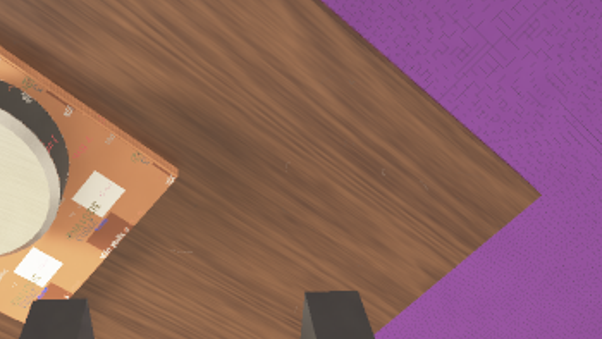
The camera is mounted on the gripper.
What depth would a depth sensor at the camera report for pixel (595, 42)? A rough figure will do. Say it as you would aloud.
one hundred nine centimetres
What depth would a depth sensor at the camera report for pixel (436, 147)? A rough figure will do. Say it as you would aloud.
thirty-two centimetres
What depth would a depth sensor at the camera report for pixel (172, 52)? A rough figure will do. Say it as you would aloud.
twenty-seven centimetres
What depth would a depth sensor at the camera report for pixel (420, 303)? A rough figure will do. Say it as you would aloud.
one hundred thirty-three centimetres
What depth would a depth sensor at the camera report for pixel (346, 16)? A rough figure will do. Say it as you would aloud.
ninety-eight centimetres
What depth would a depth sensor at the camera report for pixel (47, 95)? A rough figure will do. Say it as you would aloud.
twenty-six centimetres
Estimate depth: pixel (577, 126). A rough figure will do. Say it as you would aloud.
one hundred seventeen centimetres
